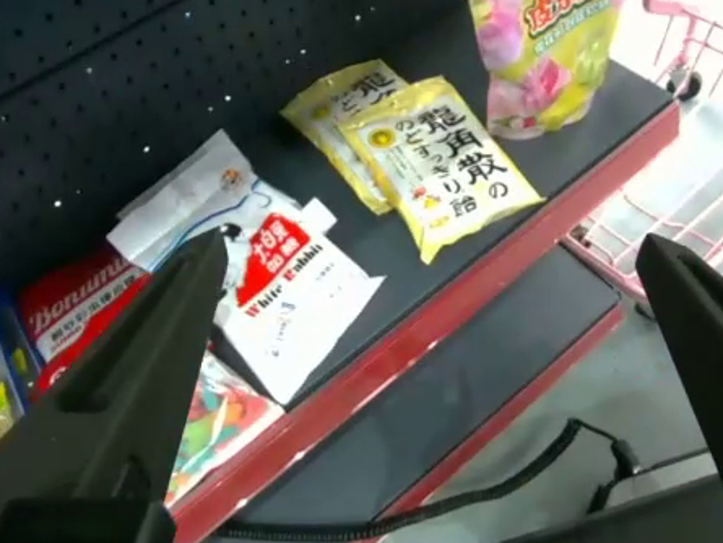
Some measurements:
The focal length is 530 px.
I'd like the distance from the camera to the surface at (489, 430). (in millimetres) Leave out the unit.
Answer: 836
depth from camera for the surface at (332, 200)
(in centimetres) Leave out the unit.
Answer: 54.1
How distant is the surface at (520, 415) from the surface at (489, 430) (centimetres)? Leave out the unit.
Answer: 10.4
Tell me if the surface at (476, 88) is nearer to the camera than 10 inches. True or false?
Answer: False.
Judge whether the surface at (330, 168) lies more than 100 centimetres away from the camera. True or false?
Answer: False.
